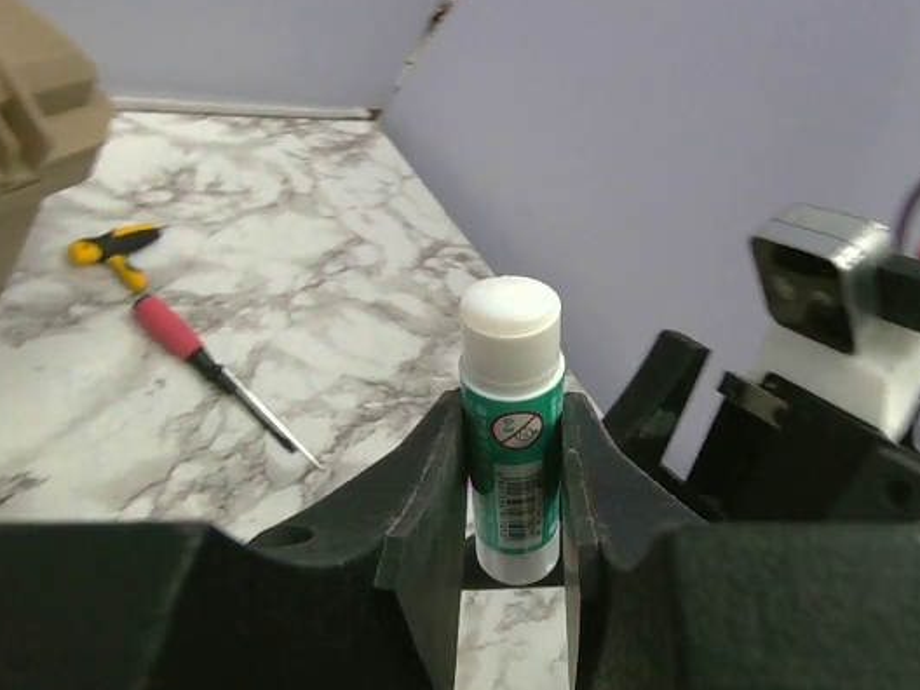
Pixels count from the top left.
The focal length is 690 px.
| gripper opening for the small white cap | 17 mm. |
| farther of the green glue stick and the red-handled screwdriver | The red-handled screwdriver. |
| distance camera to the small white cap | 117 mm. |
